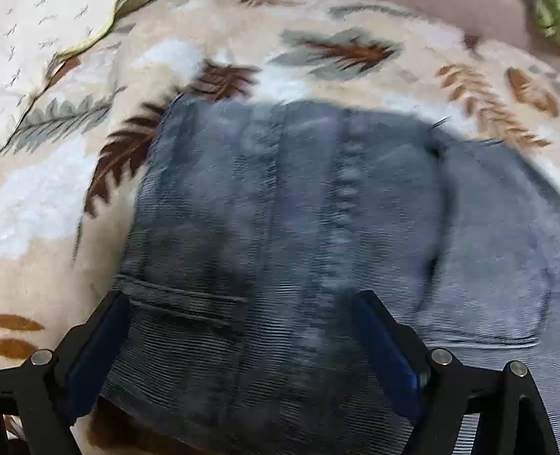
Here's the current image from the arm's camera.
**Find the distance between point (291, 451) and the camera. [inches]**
3.6 inches

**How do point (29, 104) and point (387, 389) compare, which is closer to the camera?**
point (387, 389)

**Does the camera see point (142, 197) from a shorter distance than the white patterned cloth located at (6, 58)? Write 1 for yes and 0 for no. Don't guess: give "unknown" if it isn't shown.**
1

